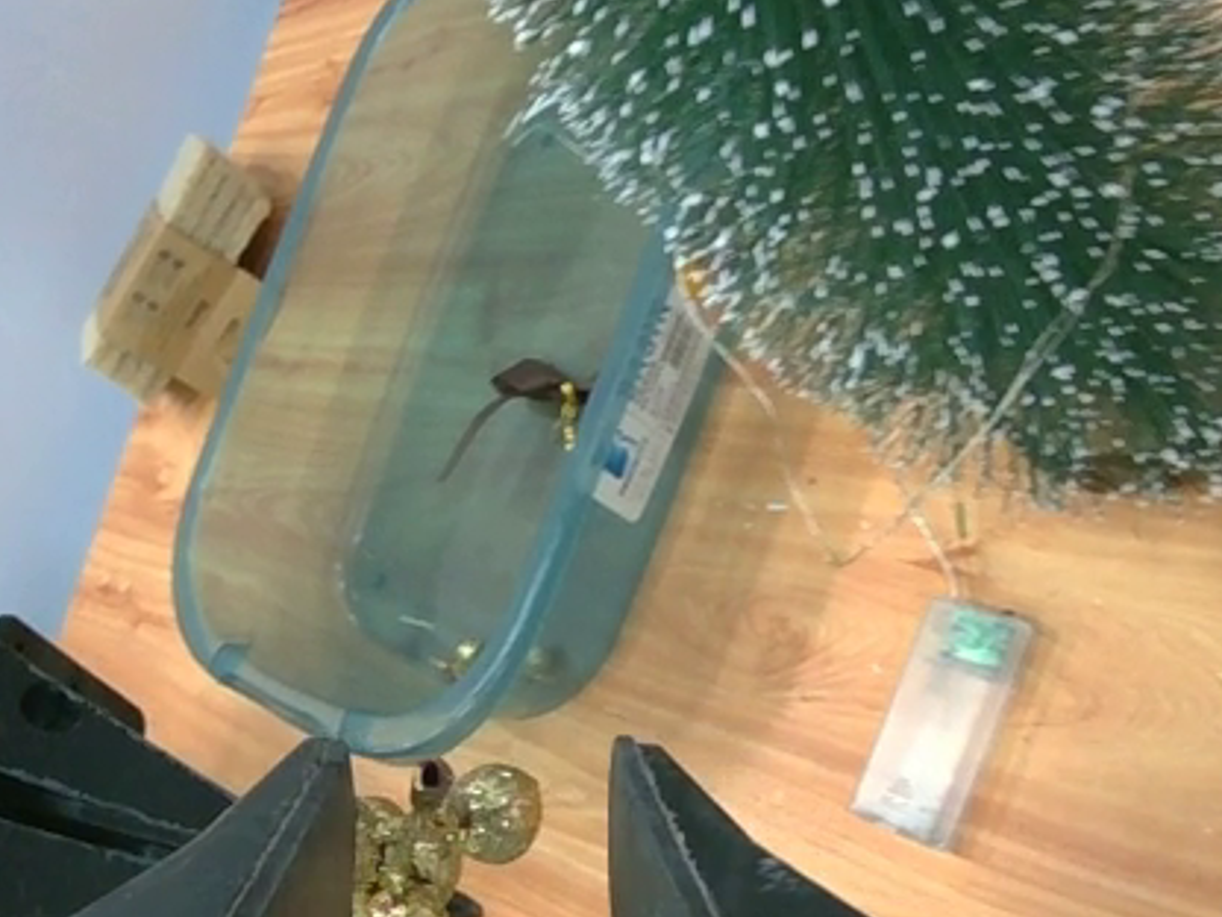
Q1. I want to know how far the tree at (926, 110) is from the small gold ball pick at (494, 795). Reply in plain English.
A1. roughly 4.3 inches

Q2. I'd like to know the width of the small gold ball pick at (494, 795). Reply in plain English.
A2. 0.5 inches or so.

